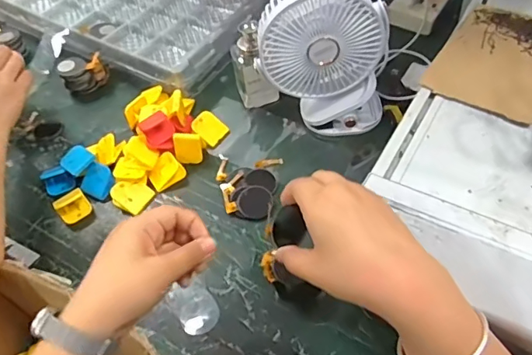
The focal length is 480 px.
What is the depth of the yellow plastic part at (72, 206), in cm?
59.4
